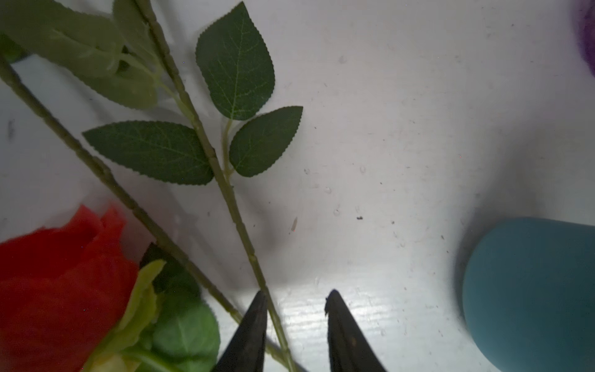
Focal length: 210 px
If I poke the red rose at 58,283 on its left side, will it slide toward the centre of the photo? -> Yes
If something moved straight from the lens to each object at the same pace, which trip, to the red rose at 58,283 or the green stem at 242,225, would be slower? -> The green stem
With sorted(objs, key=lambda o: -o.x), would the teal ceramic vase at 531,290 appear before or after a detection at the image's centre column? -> Before
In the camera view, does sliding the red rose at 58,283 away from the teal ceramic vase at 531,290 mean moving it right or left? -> Left
